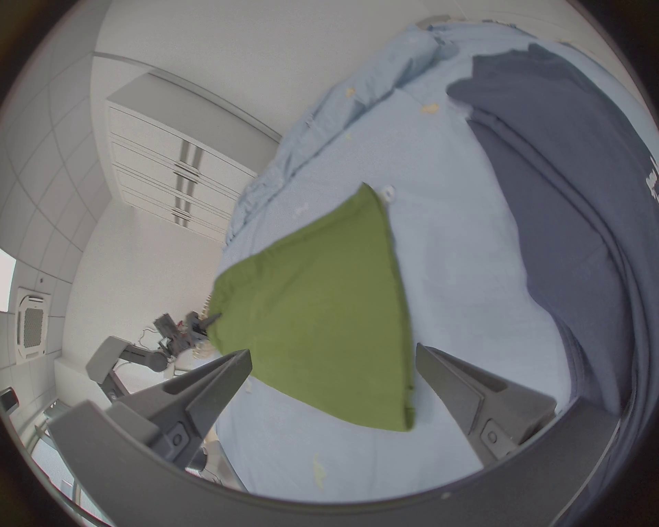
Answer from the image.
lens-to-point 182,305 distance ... 253.3 centimeters
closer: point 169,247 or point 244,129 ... Point 244,129
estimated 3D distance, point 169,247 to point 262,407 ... 292.2 centimeters
